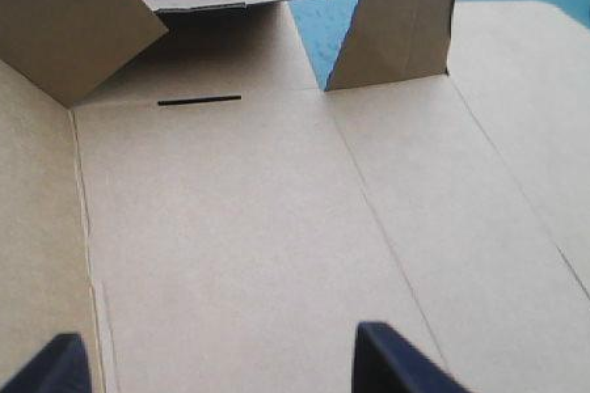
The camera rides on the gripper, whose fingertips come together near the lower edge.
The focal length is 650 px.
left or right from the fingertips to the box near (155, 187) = left
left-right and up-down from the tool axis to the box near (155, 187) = left 1.4 inches, down 2.4 inches
